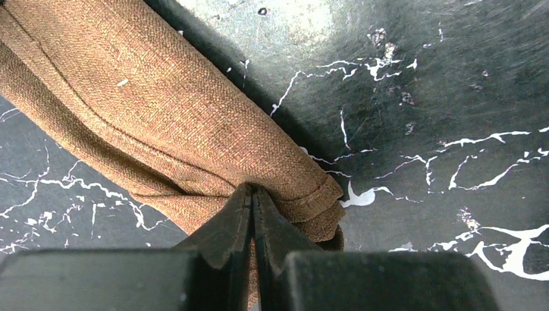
estimated depth of the spot at pixel column 543, row 1 (cm) ... 10
camera depth of the spot at pixel column 343, row 230 (cm) ... 15
the spot at pixel column 270, row 54 distance to camera (cm) ... 13
the spot at pixel column 504, row 10 distance to camera (cm) ... 10
farther from viewpoint the spot at pixel column 390, row 36 vs the spot at pixel column 34, row 183 ... spot at pixel column 34, row 183
distance camera to the spot at pixel column 258, row 6 (cm) ... 12
